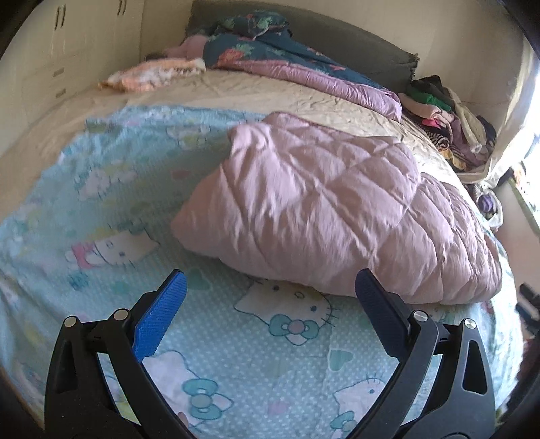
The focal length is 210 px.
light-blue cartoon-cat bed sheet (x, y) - 111,203
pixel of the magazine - Not visible.
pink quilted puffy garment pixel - 331,203
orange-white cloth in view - 1.
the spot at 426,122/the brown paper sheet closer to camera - Not visible.
